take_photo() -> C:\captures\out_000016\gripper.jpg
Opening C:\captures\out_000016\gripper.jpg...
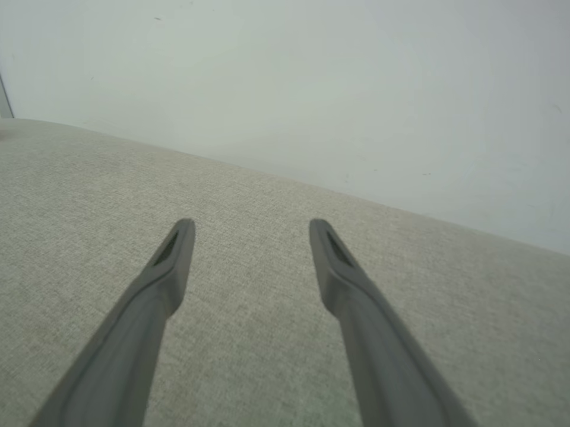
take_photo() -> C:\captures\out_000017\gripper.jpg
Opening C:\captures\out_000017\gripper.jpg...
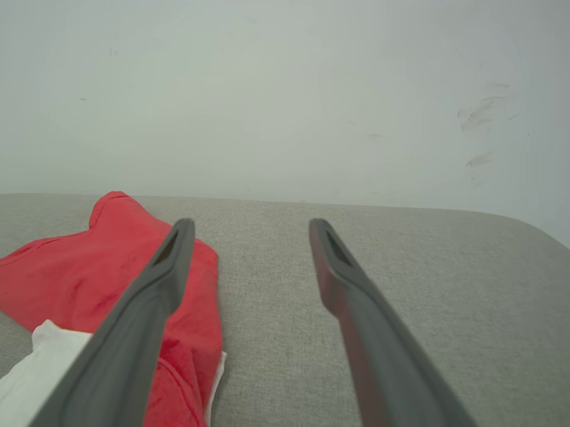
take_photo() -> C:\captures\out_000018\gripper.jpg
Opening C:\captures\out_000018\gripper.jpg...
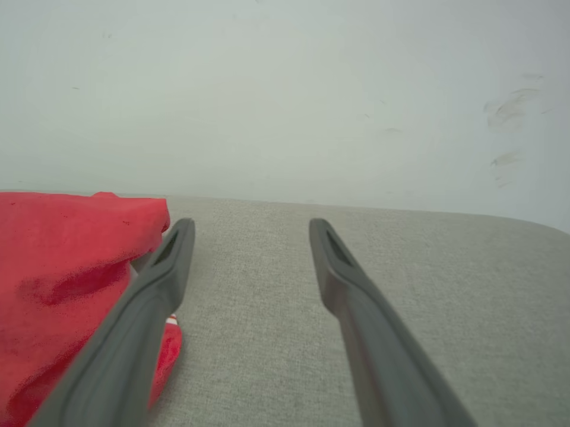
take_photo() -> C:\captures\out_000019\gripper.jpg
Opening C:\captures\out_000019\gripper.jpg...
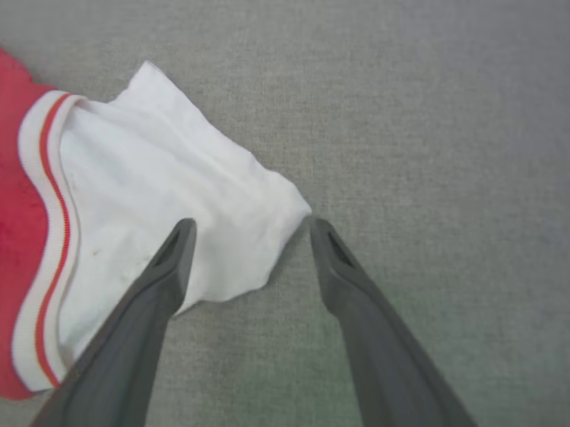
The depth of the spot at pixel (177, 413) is 10.6 centimeters.
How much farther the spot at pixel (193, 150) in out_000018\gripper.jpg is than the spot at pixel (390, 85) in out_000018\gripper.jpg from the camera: 8.6 centimeters.
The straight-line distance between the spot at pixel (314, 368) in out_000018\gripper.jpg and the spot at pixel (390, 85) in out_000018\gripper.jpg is 49.0 centimeters.
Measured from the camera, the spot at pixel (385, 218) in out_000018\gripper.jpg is 40.3 centimeters away.
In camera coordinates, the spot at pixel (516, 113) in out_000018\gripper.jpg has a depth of 53.0 centimeters.
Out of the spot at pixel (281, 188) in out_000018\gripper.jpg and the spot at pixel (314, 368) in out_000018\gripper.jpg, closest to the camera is the spot at pixel (314, 368) in out_000018\gripper.jpg.
